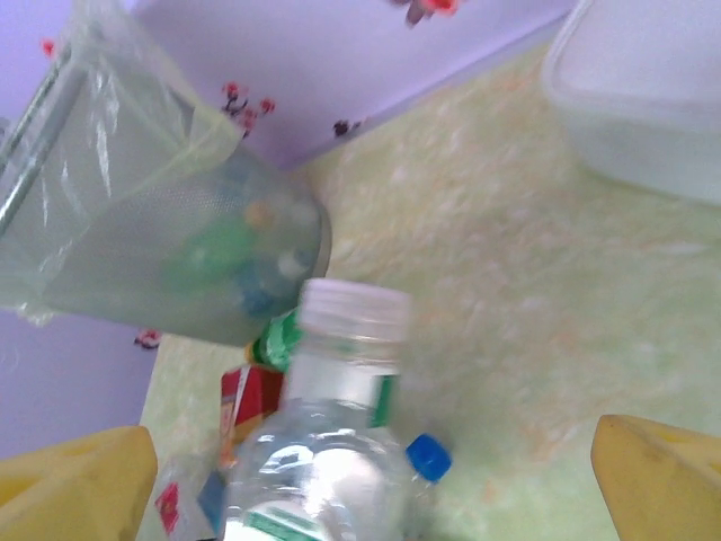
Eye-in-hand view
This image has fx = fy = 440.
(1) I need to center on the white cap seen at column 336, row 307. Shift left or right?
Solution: Left.
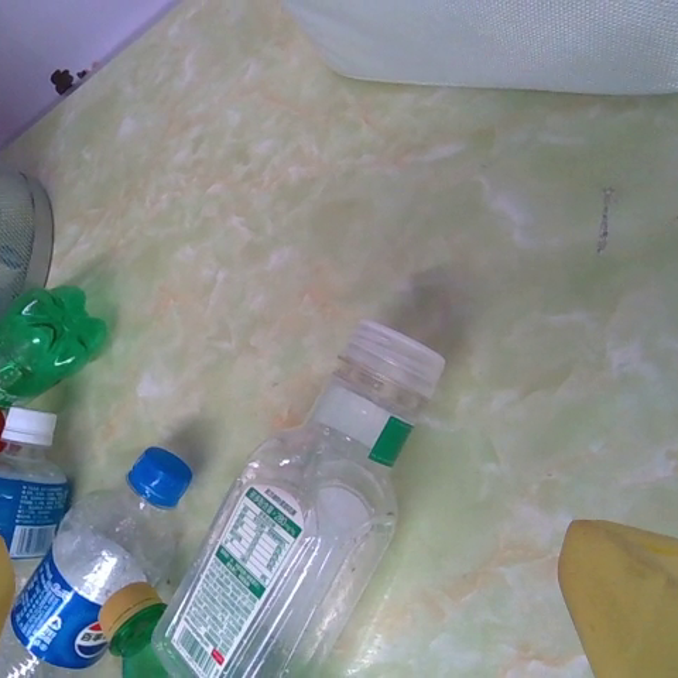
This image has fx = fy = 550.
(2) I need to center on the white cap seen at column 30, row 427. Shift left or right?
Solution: Left.
